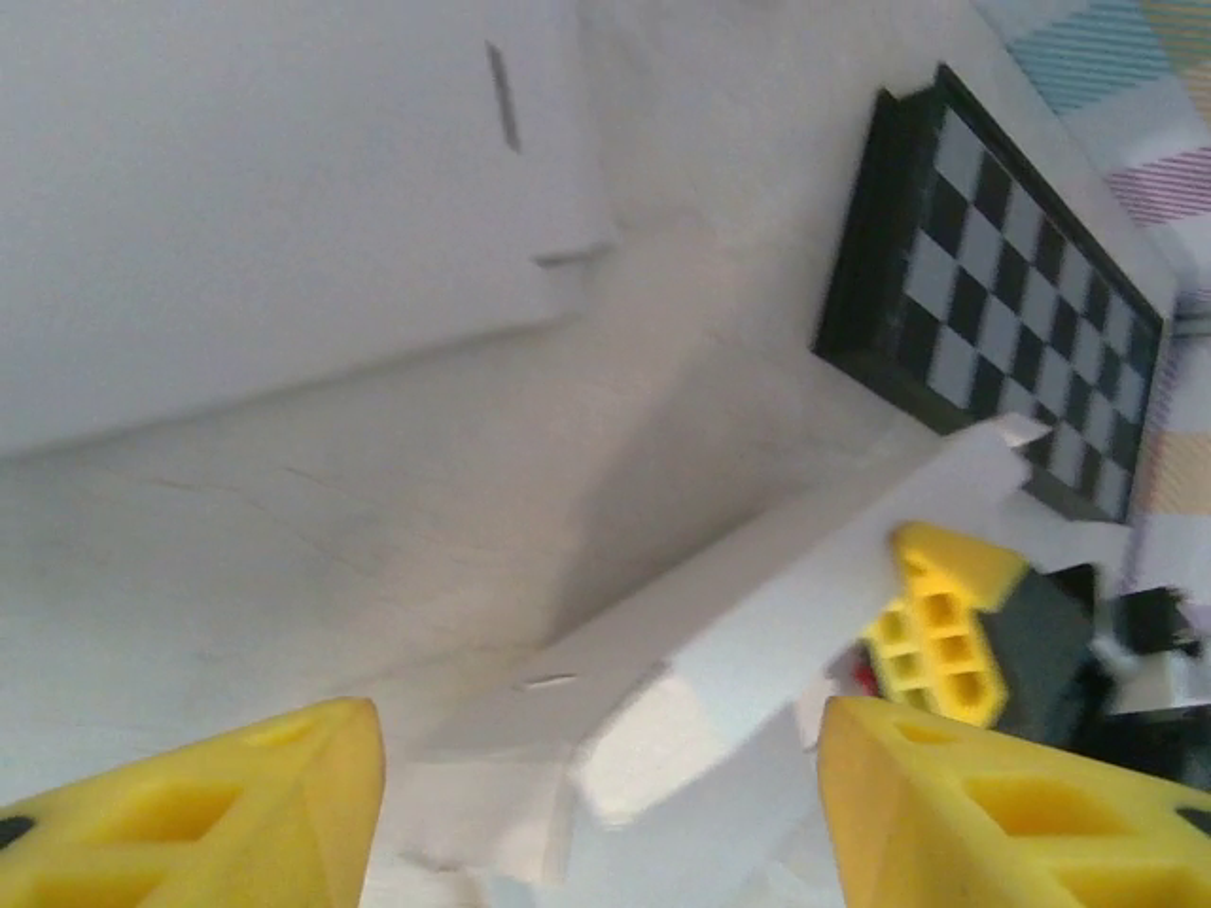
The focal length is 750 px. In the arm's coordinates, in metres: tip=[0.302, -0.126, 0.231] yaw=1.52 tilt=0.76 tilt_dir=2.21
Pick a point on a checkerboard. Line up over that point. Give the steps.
Checkerboard: at (977, 307)
Spot straight below the gripper: (247, 557)
Offset right in the picture: about 0.404 m
Offset up in the picture: about 0.124 m
Picture right, in the arm's axes = (cos(yaw), sin(yaw)) = (cos(1.52), sin(1.52)) = (0.051, 0.999)
Picture up, in the arm's axes = (-sin(yaw), cos(yaw)) = (-0.999, 0.051)
Move = offset right * picture right + offset up * picture up = 0.404 * (0.051, 0.999) + 0.124 * (-0.999, 0.051) = (-0.103, 0.410) m
Target = tip + move = (0.302, -0.126) + (-0.103, 0.410) = (0.199, 0.284) m
Distance to move = sqrt((-0.103)^2 + 0.410^2) = 0.423 m
Lined up before moving (within 0.02 m)? 0.423 >= 0.02, so no
